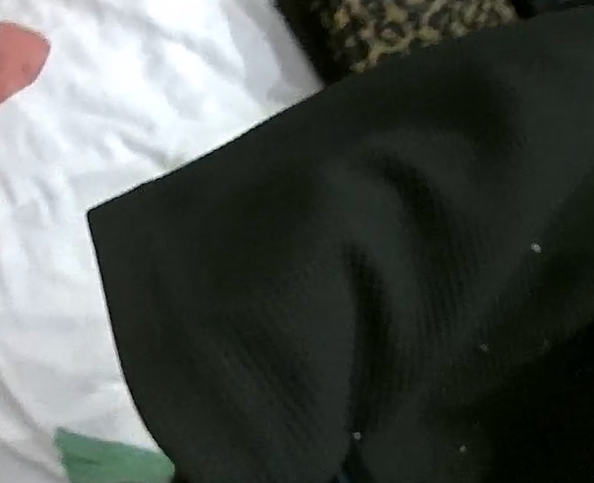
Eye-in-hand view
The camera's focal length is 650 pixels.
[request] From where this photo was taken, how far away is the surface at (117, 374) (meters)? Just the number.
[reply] 0.337
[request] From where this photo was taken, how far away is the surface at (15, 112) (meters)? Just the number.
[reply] 0.389
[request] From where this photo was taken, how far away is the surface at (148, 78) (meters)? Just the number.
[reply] 0.432
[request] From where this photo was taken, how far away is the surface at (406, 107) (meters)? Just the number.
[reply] 0.196
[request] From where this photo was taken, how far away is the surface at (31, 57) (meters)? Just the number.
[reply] 0.413
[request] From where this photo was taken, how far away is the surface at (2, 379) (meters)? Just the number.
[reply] 0.313
